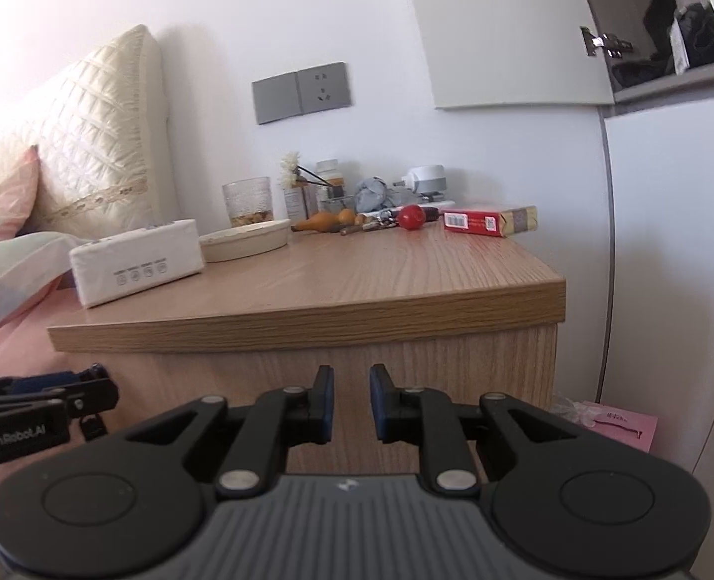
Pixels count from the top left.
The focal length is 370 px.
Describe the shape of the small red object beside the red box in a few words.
Round, like a ball
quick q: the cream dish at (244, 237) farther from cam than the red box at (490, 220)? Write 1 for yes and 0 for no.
1
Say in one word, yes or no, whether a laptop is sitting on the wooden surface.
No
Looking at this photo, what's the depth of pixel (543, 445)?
Pixel (543, 445) sits about 0.065 m away.
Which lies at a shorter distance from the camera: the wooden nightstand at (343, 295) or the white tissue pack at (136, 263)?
The wooden nightstand, by the look of it.
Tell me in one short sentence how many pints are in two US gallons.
There are 16 pints in two US gallons.
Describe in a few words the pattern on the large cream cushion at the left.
Quilted diamond pattern
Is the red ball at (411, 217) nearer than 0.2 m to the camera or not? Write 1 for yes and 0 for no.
0
